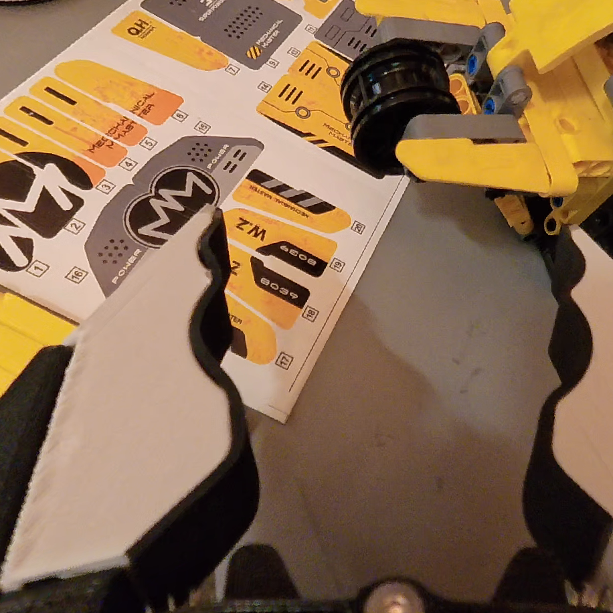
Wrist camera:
Checking: how far is the spot at pixel (522, 68) from my camera right now, in millimetres?
132
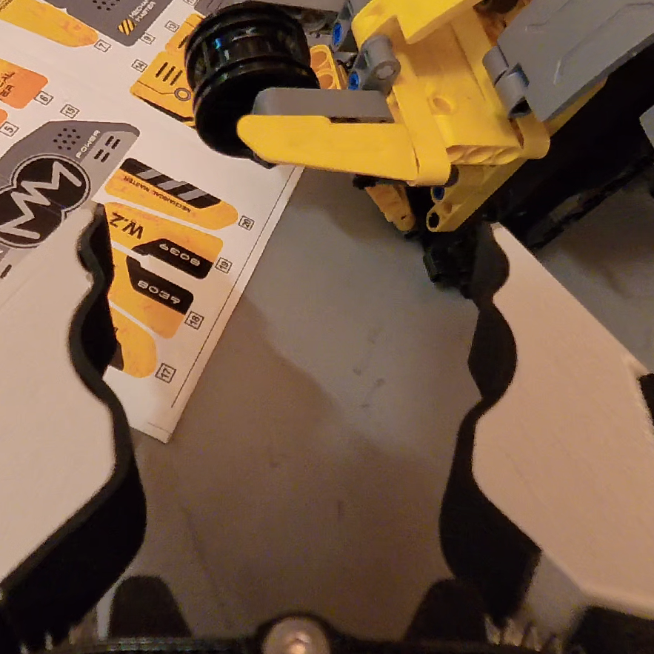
Checking: how far is the spot at pixel (432, 210) from my camera right now, in millimetres?
185
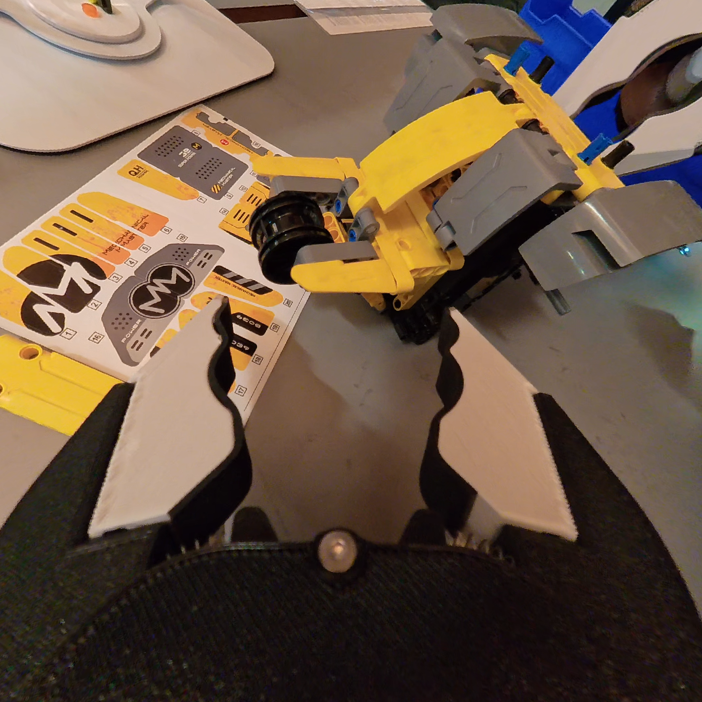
Checking: how far is the spot at pixel (518, 345) from my camera right now, in millimetres?
253
